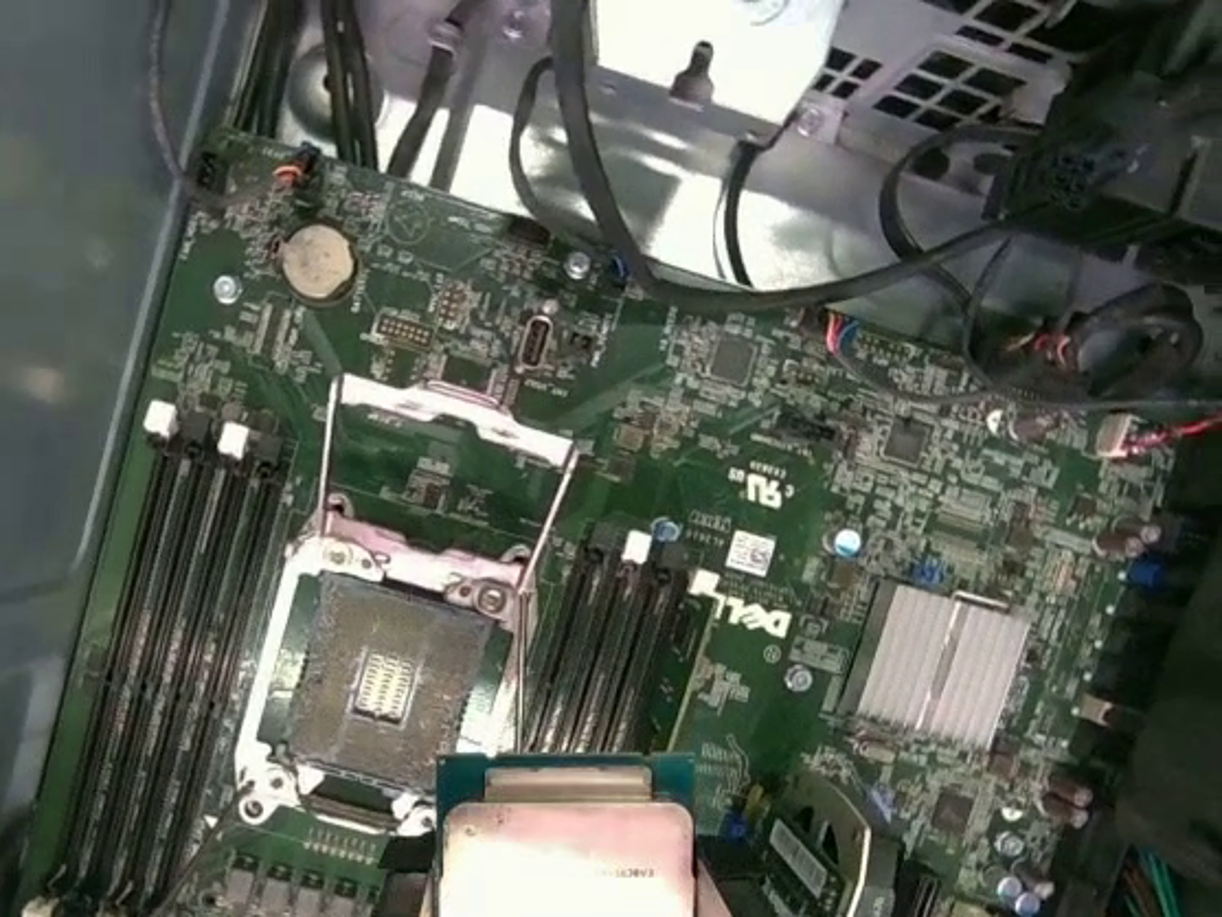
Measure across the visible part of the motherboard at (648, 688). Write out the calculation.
Actual span: about 30.6 cm
Edge pixels: (103, 555), (1078, 794)
Apparent span = sqrt((1078 - 103)^2 + (794 - 555)^2) = 1004 px
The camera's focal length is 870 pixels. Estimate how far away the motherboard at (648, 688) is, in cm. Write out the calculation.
Distance from the camera = focal length * actual span / apparent span = 870 * 30.6 / 1004 = 26.5 cm
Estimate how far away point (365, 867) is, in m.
0.267
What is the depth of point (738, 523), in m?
0.263
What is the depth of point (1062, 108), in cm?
20.3
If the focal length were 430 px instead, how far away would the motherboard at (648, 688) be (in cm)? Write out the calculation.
Distance from the camera = focal length * actual span / apparent span = 430 * 30.6 / 1004 = 13.1 cm
